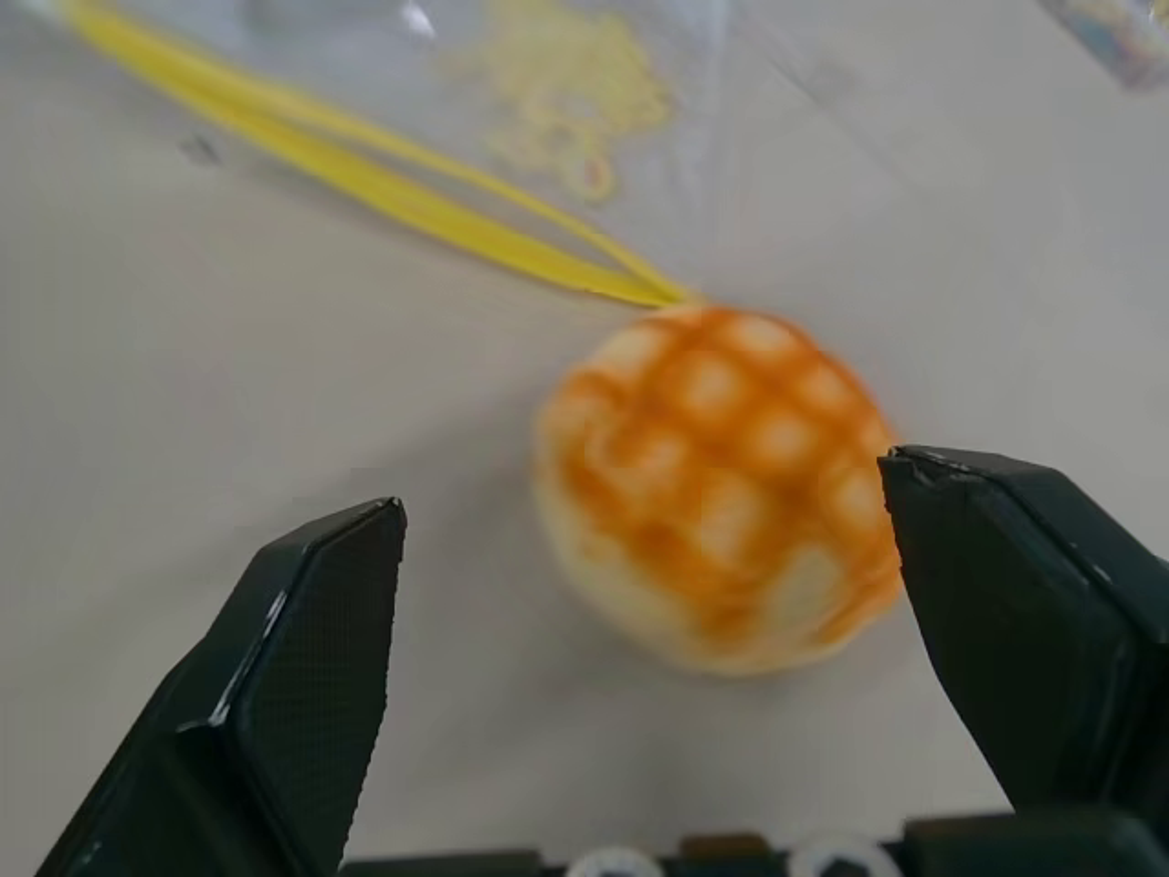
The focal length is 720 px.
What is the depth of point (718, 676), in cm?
15.8
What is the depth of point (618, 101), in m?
0.239
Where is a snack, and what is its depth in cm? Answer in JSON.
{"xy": [720, 486], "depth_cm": 14.1}
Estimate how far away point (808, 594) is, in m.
0.140
